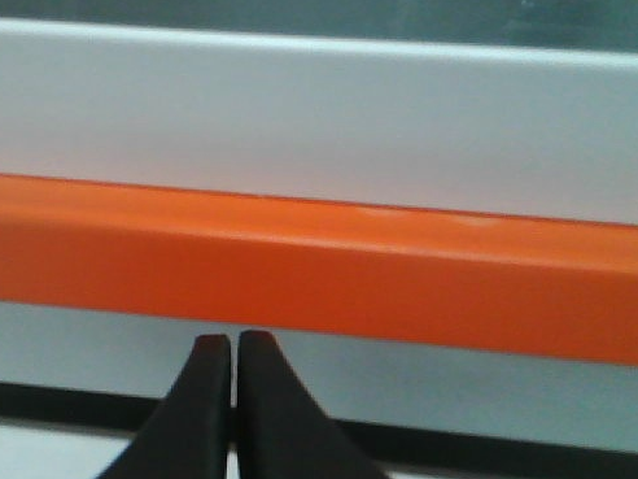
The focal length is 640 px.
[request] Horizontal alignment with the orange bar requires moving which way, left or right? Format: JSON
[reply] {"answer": "right"}
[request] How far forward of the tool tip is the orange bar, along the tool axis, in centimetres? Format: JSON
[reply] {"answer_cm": 2.6}
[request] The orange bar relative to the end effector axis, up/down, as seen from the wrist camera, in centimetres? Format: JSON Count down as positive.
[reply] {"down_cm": -0.6}
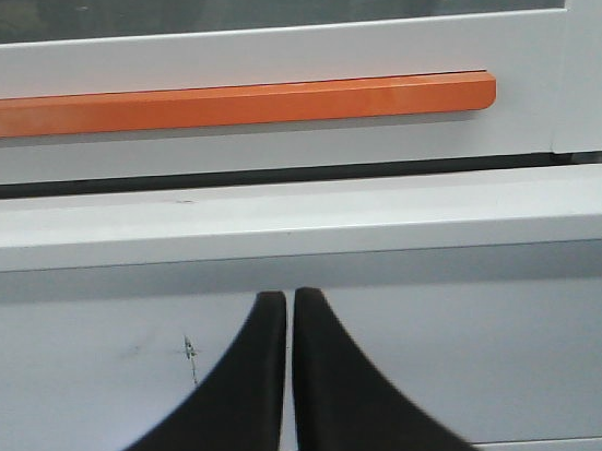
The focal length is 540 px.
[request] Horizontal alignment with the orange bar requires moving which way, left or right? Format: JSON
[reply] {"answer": "right"}
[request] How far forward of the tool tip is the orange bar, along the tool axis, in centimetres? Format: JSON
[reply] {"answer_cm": 27.1}
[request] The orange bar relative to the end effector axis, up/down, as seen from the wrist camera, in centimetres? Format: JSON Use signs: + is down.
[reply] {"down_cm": -0.3}
